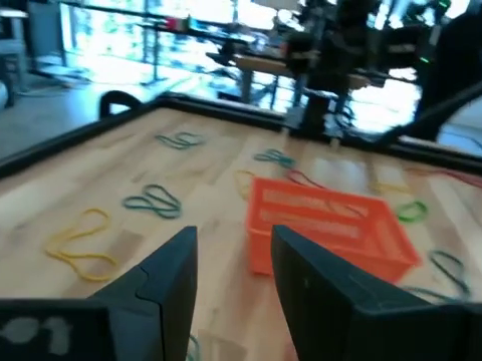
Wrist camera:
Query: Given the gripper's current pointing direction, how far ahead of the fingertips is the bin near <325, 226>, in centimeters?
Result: 24.9 cm
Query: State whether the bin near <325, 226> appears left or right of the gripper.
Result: Right
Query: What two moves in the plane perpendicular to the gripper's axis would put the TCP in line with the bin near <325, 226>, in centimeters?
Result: Right: 12.9 cm / down: 12.3 cm
